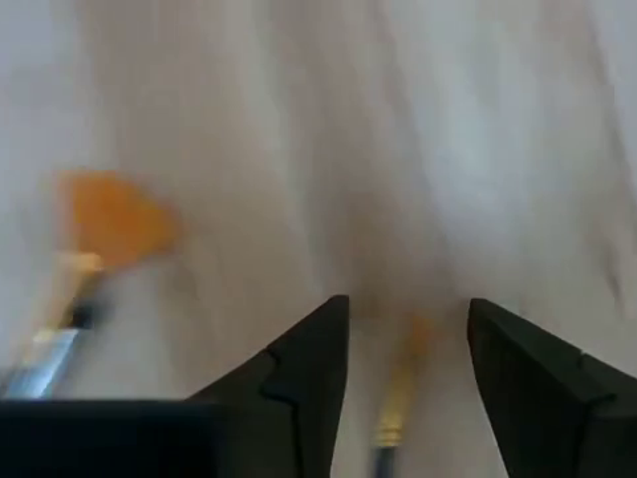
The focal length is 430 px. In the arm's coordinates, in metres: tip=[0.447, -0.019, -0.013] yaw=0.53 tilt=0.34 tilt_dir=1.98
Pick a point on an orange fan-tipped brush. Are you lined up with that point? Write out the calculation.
Orange fan-tipped brush: pixel (113, 218)
Spot straight below the gripper: (411, 314)
Gap right in the picture: about -0.071 m
Gap up in the picture: about 0.024 m
Picture right, in the arm's axes = (cos(yaw), sin(yaw)) = (cos(0.53), sin(0.53)) = (0.863, 0.506)
Picture up, in the arm's axes = (-sin(yaw), cos(yaw)) = (-0.506, 0.863)
Move = gap right * picture right + gap up * picture up = -0.071 * (0.863, 0.506) + 0.024 * (-0.506, 0.863) = (-0.073, -0.015) m
New position = tip + move = (0.447, -0.019) + (-0.073, -0.015) = (0.374, -0.034) m
Distance to move = sqrt((-0.073)^2 + (-0.015)^2) = 0.075 m
Lined up (within 0.02 m)? 0.075 >= 0.02, so no
